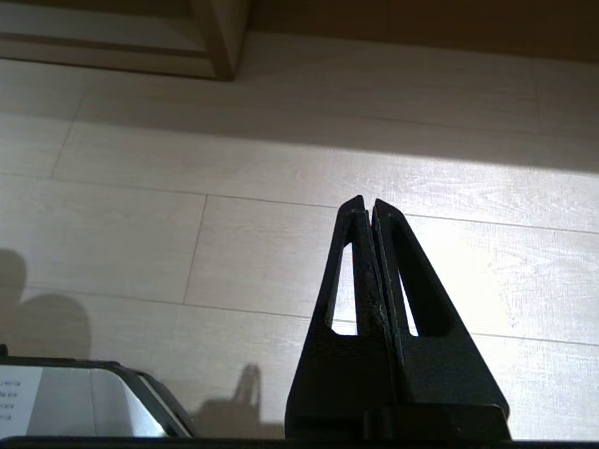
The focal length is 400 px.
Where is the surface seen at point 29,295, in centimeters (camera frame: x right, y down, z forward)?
(-44.8, 11.8, 71.4)

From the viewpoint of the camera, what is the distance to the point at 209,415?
630 millimetres

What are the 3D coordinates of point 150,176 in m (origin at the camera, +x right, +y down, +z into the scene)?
(-0.273, -0.089, 0.778)

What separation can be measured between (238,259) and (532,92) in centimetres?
68.3

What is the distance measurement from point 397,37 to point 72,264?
2.557ft

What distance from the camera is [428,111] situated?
0.79m

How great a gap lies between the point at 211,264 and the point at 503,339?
0.51 metres

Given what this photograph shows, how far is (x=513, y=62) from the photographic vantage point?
818 mm

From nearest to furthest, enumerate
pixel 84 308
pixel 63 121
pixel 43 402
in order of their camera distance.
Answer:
pixel 43 402 < pixel 84 308 < pixel 63 121

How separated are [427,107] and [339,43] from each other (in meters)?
0.24

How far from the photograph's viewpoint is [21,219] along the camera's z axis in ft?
2.51

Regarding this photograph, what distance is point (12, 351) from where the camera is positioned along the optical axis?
0.68 meters

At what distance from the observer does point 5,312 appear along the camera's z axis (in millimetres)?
706

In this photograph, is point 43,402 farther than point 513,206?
No

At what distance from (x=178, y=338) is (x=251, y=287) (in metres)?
0.14

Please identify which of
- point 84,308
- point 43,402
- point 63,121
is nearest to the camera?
point 43,402

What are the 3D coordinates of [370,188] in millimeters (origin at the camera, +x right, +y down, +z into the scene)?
(135, -67, 739)

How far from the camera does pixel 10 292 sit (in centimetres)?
71.7

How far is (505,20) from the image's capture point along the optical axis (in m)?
0.86

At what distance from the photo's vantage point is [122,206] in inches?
29.91

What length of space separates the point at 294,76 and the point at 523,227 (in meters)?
0.54

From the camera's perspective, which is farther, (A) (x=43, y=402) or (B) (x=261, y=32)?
(B) (x=261, y=32)

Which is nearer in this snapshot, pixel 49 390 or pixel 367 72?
pixel 49 390
